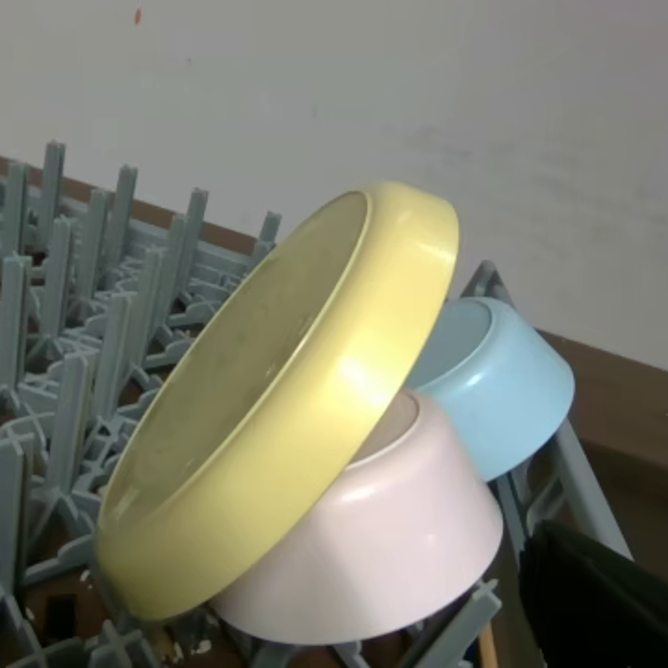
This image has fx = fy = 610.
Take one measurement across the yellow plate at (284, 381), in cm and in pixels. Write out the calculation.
Real size ≈ 15.1 cm
Edge pixels: (123, 602), (426, 193)
Apparent size = √((426 - 123)² + (602 - 193)²) = 509 px
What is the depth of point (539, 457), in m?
0.288
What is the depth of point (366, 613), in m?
0.185
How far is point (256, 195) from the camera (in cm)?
59.7
